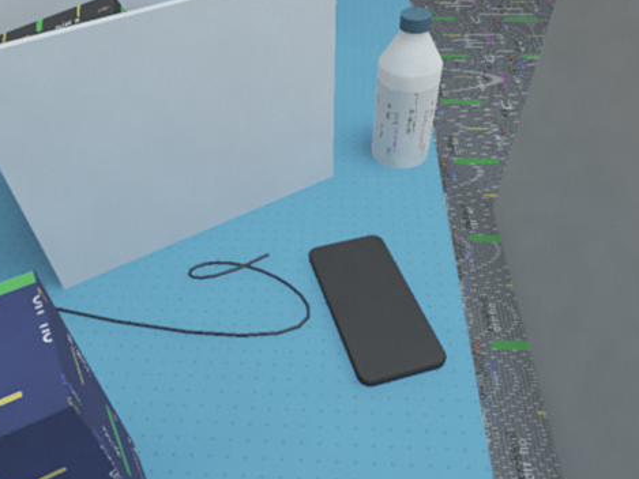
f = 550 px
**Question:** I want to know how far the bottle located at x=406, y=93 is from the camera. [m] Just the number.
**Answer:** 0.560

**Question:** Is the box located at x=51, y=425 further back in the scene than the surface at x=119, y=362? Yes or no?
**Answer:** no

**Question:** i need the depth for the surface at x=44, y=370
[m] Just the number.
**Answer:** 0.219

